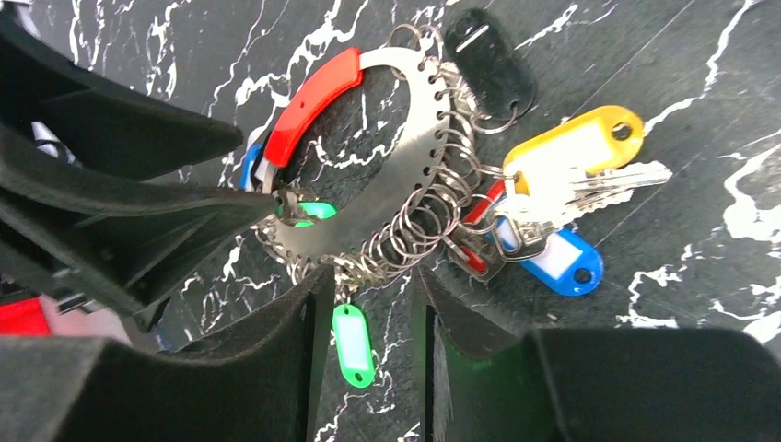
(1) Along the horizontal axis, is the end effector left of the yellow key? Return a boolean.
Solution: True
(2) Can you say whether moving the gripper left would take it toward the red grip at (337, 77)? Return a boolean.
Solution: True
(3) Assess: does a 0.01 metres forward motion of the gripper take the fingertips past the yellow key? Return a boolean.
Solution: False
